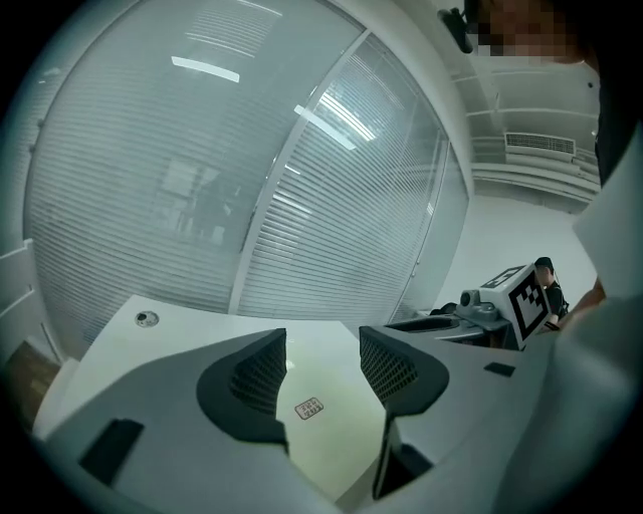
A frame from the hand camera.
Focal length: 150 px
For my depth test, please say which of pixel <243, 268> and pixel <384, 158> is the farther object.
pixel <384, 158>
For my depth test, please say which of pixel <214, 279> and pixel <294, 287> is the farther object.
pixel <294, 287>
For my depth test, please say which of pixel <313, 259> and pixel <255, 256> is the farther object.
pixel <313, 259>
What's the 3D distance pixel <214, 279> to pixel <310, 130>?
59.7 centimetres
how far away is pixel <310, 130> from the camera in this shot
43.3 centimetres
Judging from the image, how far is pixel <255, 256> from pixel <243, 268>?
5.6 centimetres
